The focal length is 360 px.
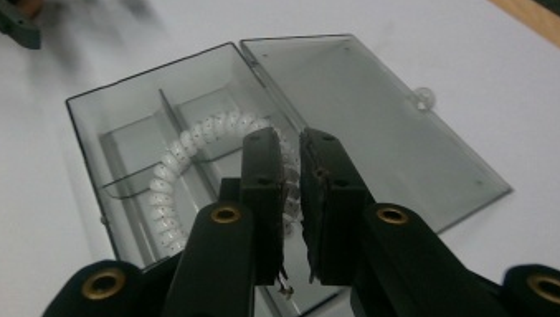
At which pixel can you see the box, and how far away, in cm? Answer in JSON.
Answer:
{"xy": [126, 139], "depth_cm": 25.9}

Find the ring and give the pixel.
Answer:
(182, 159)

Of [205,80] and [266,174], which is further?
[205,80]

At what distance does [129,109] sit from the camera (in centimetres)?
26.6

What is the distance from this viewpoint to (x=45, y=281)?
0.205 metres

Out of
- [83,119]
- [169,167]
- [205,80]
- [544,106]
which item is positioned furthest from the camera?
[544,106]

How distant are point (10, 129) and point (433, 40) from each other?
0.372 m

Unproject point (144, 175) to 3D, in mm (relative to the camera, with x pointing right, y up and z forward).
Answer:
(-94, -12, 243)

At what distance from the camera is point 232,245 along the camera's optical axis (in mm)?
62

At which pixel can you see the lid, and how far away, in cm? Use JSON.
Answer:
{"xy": [364, 111], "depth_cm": 29.3}

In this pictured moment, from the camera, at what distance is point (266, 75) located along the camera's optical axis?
0.306m

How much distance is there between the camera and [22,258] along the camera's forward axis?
210 millimetres

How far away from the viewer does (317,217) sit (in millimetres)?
80

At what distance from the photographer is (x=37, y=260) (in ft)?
0.691

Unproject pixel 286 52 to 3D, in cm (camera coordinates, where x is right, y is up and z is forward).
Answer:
(0.6, 9.6, 32.2)

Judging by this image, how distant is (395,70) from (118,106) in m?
0.233

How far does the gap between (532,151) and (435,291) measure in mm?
288

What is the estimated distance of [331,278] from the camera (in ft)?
0.266

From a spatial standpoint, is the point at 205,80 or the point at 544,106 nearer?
the point at 205,80

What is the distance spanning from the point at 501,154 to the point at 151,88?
0.265 meters
